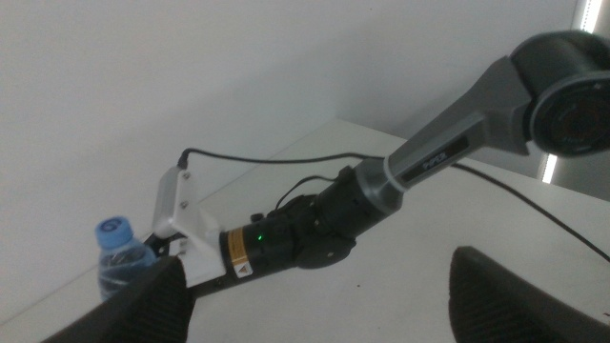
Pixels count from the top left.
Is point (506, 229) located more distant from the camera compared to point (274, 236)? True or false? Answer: True.
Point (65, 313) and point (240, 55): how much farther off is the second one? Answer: 12.6 cm.
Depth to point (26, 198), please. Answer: 57.0 cm.
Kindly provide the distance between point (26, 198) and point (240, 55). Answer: 38.6 cm.
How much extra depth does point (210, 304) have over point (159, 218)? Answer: 21.6 cm.
